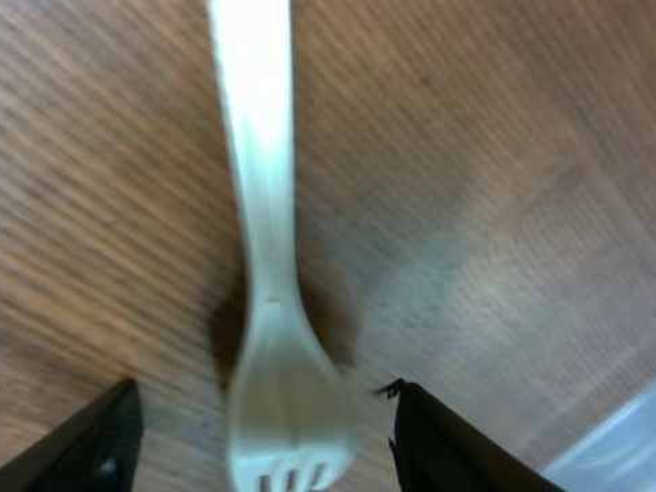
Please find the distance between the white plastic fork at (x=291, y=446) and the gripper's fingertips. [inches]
0.5 in
